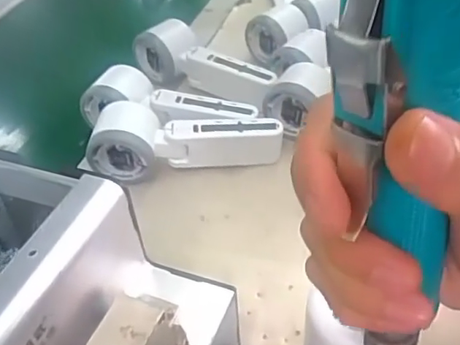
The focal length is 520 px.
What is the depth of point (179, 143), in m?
0.44
